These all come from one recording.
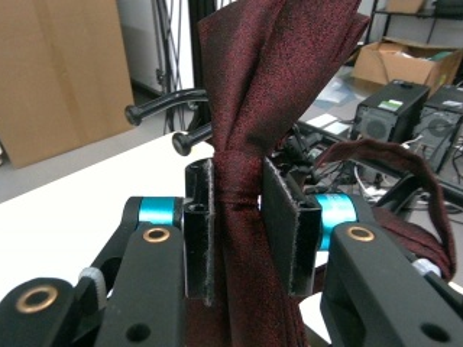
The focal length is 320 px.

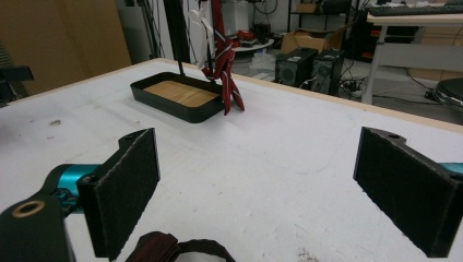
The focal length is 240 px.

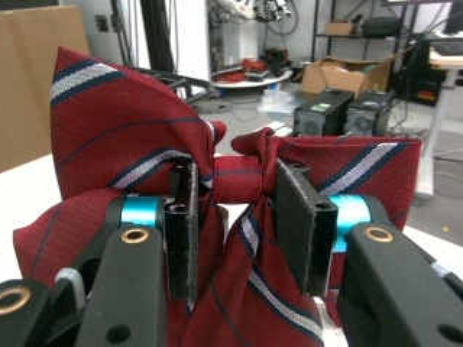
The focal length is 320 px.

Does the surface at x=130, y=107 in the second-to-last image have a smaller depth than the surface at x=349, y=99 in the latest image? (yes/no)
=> yes
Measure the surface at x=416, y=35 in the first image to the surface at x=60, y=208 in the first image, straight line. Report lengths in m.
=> about 3.09 m
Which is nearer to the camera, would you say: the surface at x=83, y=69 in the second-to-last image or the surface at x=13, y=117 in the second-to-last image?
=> the surface at x=13, y=117 in the second-to-last image
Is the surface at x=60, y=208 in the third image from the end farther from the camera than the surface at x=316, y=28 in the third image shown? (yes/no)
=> no
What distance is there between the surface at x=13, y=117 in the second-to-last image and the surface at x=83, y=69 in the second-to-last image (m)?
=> about 1.60 m
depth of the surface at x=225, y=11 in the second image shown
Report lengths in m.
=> about 3.06 m
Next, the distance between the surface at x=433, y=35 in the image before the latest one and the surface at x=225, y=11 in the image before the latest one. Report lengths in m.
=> about 2.20 m
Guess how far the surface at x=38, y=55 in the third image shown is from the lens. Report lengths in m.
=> about 1.66 m
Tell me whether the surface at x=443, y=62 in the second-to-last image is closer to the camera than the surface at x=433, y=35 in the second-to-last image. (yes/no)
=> yes
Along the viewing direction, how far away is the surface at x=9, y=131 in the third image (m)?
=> about 1.68 m
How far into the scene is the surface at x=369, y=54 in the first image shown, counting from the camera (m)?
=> about 2.28 m
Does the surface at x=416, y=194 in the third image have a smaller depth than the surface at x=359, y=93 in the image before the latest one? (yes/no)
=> yes
